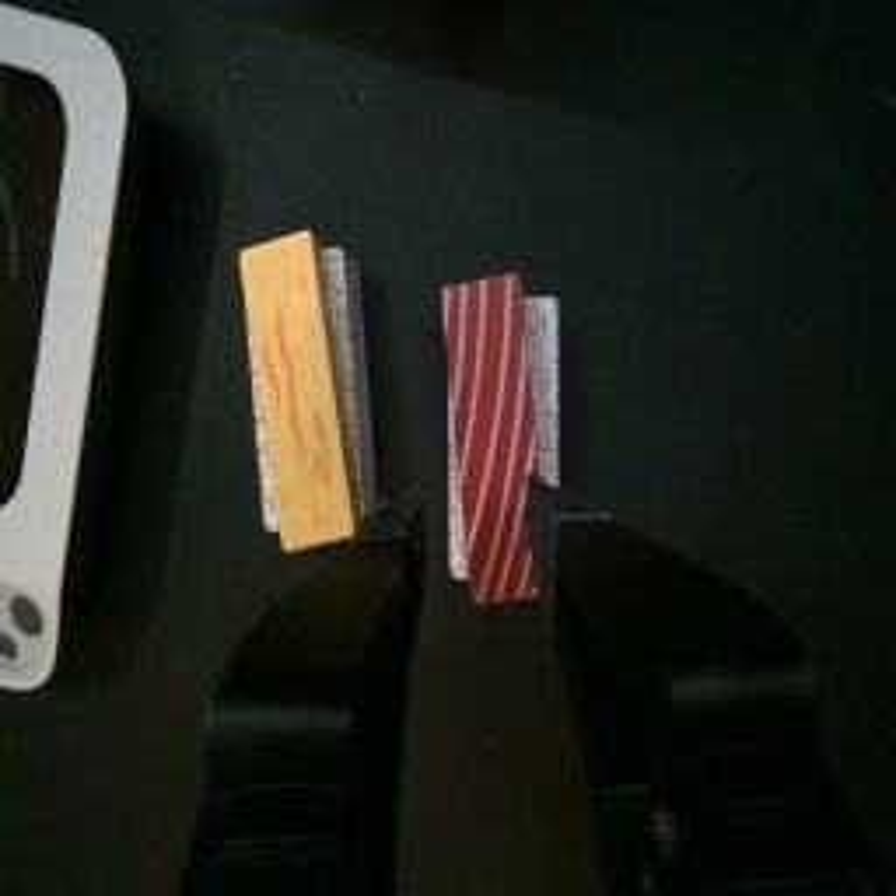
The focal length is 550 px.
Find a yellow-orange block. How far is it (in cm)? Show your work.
Pixel: (281, 278)
Edges: (262, 396), (334, 385)
Apparent size = sqrt((334 - 262)**2 + (396 - 385)**2) = 73 px
Physical size ~ 2.4 cm
Depth = focal length * physical size / apparent size = 550 * 2.4 / 73 = 18.1 cm
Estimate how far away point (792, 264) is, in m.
0.18
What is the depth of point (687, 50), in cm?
18.3
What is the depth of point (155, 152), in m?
0.21
